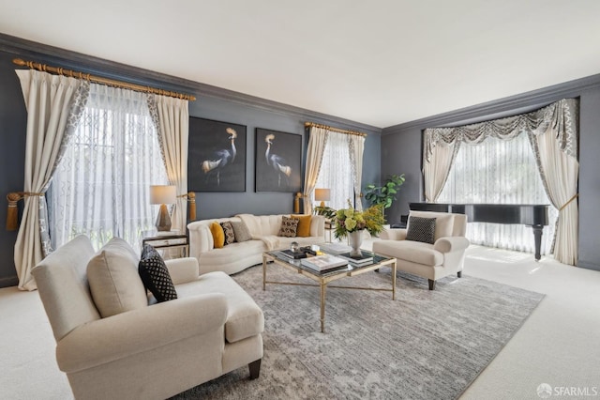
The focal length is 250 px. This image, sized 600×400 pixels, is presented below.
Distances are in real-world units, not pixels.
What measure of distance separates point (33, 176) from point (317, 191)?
4347 mm

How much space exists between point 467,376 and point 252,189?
413 centimetres

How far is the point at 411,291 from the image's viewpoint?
3.12m

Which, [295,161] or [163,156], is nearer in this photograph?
[163,156]

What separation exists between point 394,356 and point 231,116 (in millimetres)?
4373

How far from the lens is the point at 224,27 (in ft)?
9.09

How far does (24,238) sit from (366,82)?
516 centimetres

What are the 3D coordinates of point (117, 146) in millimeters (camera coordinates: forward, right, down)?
(3611, -2620, -774)

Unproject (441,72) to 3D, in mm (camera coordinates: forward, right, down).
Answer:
(3768, 2115, -1904)

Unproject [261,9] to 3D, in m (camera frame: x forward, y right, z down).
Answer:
(2.49, -0.39, -1.88)

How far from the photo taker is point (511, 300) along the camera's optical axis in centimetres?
289

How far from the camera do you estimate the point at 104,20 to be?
2650 mm

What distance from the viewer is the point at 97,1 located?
2393mm

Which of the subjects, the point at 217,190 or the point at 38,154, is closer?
the point at 38,154

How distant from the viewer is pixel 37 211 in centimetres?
311

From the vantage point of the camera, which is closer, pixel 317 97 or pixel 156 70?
pixel 156 70

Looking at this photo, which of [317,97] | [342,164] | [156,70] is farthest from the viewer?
[342,164]

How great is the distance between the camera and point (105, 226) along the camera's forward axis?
11.7ft

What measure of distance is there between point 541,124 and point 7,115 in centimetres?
821

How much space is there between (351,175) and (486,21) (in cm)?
417

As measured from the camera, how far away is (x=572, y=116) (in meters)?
4.21

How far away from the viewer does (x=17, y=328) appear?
2271 millimetres

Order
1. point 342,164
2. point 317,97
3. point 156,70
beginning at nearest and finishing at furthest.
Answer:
point 156,70, point 317,97, point 342,164
